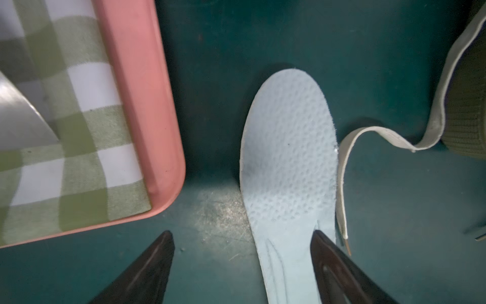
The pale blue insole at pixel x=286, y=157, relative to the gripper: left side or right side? Right.
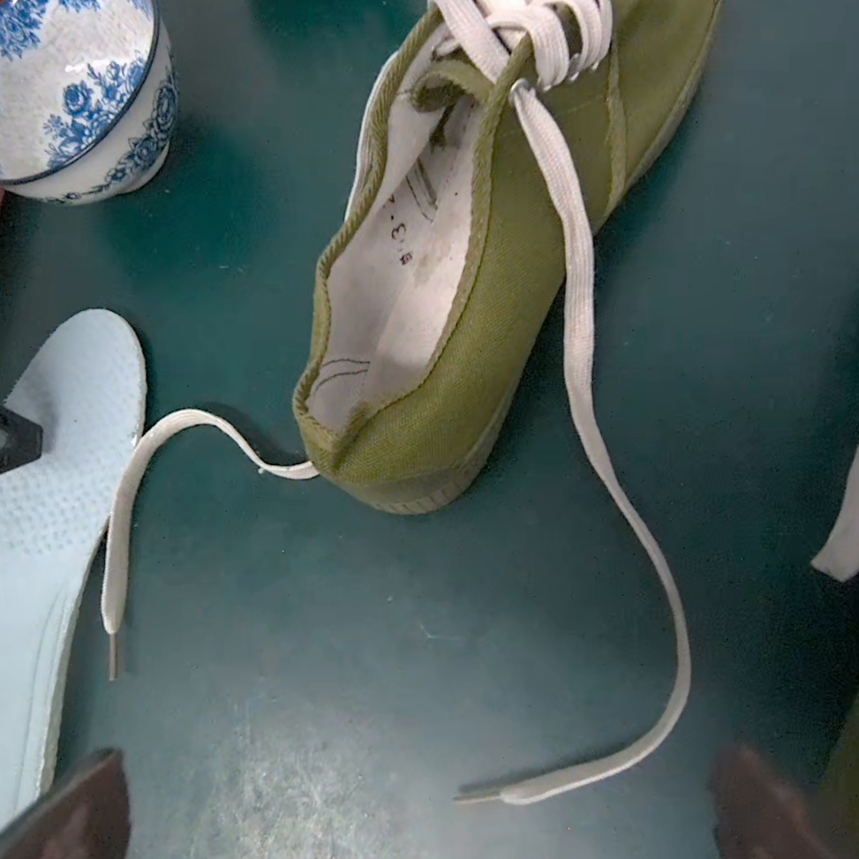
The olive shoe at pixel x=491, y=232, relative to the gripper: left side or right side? Right.
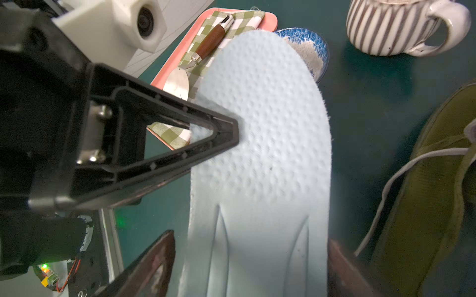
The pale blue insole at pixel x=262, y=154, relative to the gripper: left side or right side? Right.
